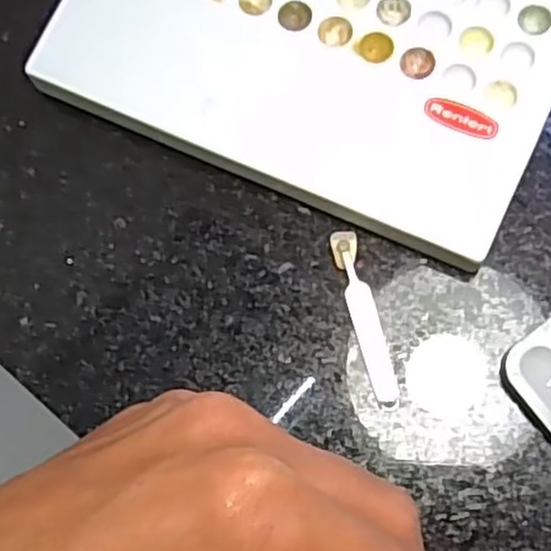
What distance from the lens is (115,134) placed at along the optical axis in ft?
0.814

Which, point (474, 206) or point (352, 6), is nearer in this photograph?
point (474, 206)

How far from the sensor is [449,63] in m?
0.232

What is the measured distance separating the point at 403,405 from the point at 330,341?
0.030 meters

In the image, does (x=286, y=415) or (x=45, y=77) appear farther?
(x=45, y=77)

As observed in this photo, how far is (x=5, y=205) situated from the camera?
0.245 meters

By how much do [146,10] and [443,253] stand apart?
4.80 inches

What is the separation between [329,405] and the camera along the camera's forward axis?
0.702 feet

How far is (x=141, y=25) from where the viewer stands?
0.248 meters

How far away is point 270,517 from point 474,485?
0.299 feet

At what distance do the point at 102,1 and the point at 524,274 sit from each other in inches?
6.21

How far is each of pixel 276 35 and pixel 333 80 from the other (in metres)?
0.024

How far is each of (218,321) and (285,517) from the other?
9.8 centimetres

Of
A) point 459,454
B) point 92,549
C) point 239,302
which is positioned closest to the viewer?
point 92,549

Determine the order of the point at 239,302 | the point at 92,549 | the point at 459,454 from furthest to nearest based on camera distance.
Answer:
the point at 239,302 > the point at 459,454 > the point at 92,549

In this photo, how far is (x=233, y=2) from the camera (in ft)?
0.813

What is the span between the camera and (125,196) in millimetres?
242

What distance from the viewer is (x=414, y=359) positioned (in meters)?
0.215

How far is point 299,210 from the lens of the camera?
0.234 meters

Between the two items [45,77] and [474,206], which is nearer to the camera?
[474,206]

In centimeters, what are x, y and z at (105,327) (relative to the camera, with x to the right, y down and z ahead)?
(-5.2, 1.7, 22.9)

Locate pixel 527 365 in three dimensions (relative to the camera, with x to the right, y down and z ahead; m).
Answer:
(0.074, 0.026, 0.206)

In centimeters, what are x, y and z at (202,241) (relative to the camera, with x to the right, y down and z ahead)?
(-2.2, -1.0, 23.4)
